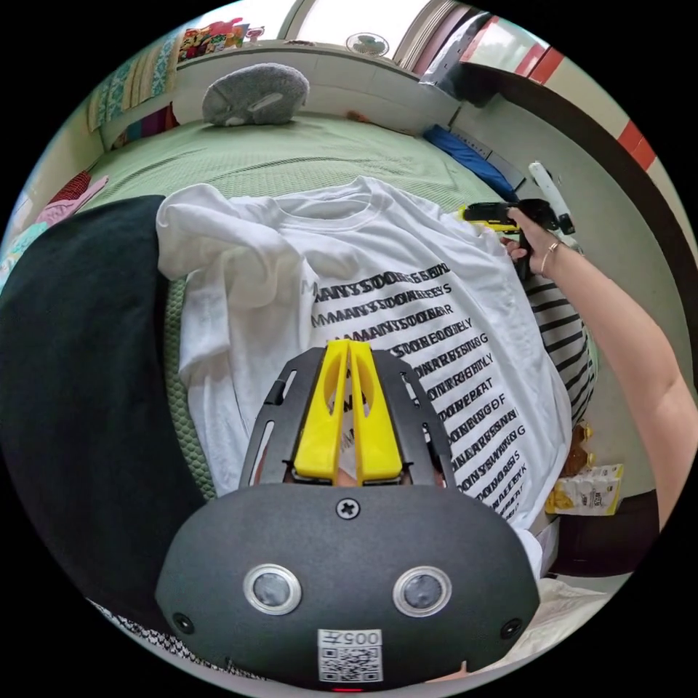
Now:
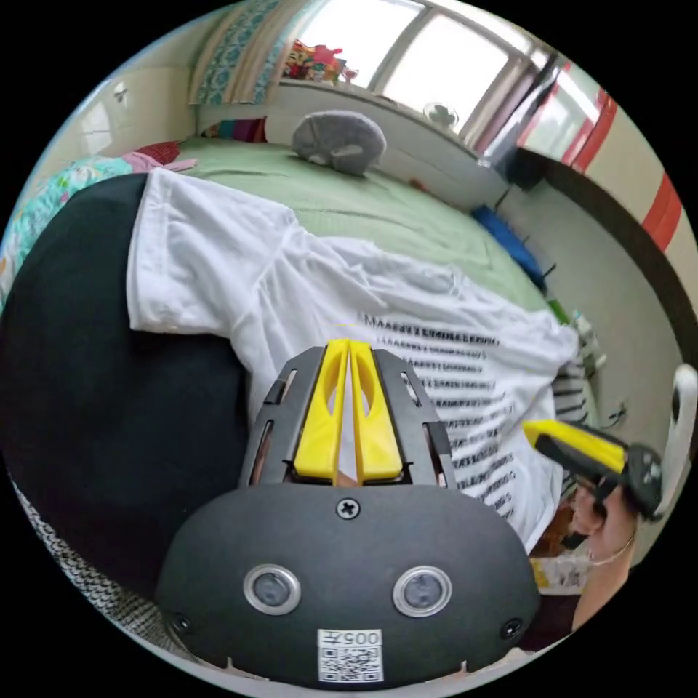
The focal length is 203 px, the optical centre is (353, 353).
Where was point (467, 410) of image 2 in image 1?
[455, 363]
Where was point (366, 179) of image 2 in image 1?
[295, 123]
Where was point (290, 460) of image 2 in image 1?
on the gripper
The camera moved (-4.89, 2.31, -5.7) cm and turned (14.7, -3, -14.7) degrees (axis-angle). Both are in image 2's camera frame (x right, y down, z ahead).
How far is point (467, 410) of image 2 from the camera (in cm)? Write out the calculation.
Same point in image 1: (455, 363)
Lens distortion: too large to triangulate
Depth by eye ≈ 30.3 cm
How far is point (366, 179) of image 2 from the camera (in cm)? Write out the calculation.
Same point in image 1: (295, 123)
Lens distortion: too large to triangulate
Depth by eye ≈ 90.1 cm
